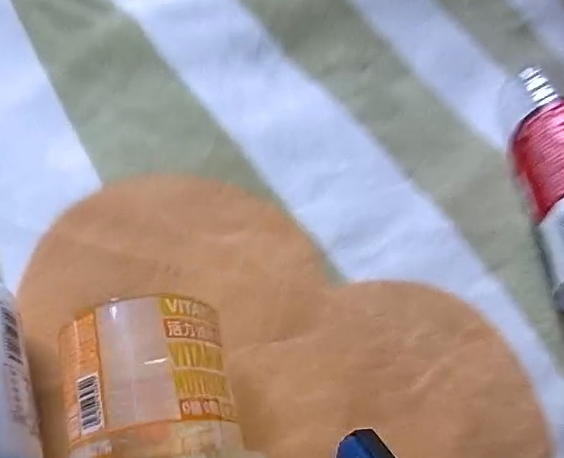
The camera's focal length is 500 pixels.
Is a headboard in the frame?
No
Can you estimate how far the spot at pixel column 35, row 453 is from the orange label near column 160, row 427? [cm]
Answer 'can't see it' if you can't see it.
5.3
